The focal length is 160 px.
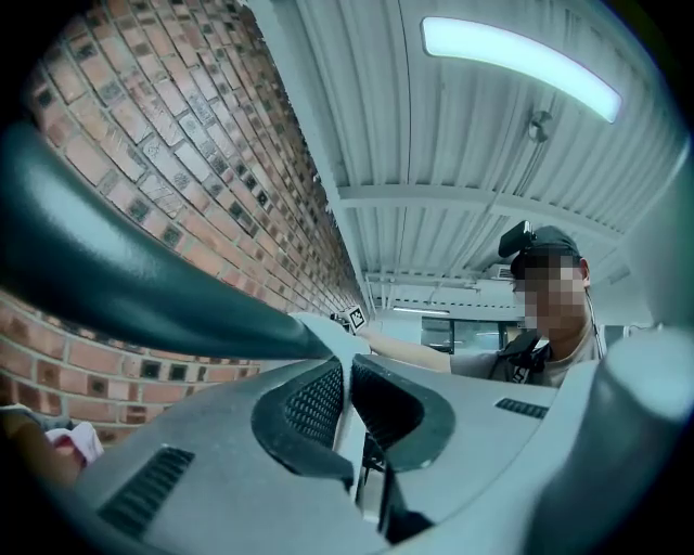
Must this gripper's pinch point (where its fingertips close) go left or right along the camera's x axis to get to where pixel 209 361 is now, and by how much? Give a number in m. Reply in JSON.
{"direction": "left", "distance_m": 0.401}

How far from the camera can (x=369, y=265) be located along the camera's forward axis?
2811mm

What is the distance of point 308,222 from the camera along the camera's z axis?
890 mm

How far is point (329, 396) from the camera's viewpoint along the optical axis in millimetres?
86

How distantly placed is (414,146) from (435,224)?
3.121 feet

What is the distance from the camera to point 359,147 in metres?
1.131

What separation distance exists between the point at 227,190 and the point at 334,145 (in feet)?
3.755

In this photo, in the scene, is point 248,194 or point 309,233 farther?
point 309,233

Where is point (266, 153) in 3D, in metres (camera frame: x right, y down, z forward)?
(-0.300, -0.471, 0.509)

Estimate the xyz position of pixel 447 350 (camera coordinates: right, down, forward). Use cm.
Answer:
(276.1, 201.7, 376.6)

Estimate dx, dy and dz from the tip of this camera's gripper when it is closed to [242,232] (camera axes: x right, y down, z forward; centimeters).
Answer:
(-34.3, -19.6, 37.0)

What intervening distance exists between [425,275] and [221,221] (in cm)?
272.6

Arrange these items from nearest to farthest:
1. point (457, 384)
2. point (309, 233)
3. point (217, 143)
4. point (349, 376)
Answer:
point (457, 384) < point (349, 376) < point (217, 143) < point (309, 233)

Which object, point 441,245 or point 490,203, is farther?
point 441,245

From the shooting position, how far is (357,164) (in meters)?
1.272

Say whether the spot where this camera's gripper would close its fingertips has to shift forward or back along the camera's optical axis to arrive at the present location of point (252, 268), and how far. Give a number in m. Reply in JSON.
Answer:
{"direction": "forward", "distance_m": 0.427}

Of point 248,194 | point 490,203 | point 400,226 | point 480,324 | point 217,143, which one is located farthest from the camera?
point 480,324

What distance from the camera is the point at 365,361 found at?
0.095 meters

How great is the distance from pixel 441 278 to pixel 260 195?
102.32 inches

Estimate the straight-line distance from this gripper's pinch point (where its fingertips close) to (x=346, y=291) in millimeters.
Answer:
1679

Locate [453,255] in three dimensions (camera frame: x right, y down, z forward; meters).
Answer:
(1.575, -0.297, 2.103)

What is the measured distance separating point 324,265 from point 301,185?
55.4cm

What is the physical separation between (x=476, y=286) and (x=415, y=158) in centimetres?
206.1

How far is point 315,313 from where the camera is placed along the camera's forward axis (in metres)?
1.055

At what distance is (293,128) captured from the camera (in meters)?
0.621

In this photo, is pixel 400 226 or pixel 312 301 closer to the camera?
pixel 312 301

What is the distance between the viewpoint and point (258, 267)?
0.566 metres
